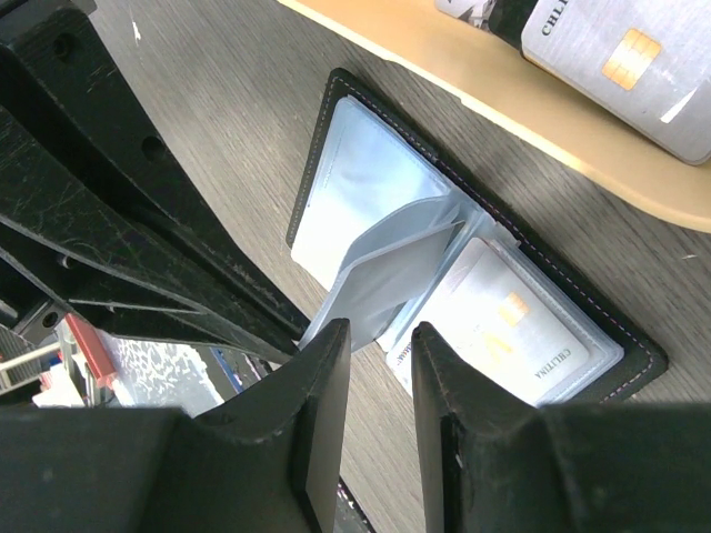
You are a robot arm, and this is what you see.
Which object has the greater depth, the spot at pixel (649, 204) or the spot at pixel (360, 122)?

The spot at pixel (360, 122).

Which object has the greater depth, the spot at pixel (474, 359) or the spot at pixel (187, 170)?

The spot at pixel (187, 170).

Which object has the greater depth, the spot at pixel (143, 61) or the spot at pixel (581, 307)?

The spot at pixel (143, 61).

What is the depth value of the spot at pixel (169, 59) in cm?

29.8cm.

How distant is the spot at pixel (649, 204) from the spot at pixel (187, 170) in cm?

30.4cm.

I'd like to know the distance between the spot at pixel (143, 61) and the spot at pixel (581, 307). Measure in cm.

31.4cm.

